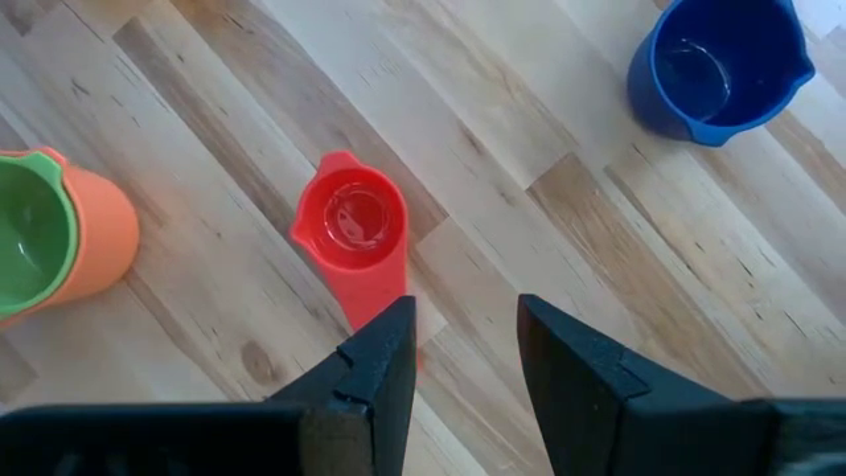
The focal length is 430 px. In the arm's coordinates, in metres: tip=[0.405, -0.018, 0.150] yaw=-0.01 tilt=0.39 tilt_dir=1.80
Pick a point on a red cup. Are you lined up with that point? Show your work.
Red cup: pixel (352, 217)
Where the gripper would land: (474, 274)
Error right in the image ≈ -0.074 m
Error up in the image ≈ 0.034 m
Image right, in the arm's axes = (cos(yaw), sin(yaw)) = (cos(-0.01), sin(-0.01)) = (1.000, -0.010)
Image up, in the arm's axes = (-sin(yaw), cos(yaw)) = (0.010, 1.000)
Move = error right × image right + error up × image up = -0.074 × (1.000, -0.010) + 0.034 × (0.010, 1.000) = (-0.074, 0.035) m
New position = tip + move = (0.405, -0.018) + (-0.074, 0.035) = (0.331, 0.017) m
Length of the move = √((-0.074)² + 0.035²) = 0.082 m
Lined up (within 0.02 m)? 0.082 ≥ 0.02, so no
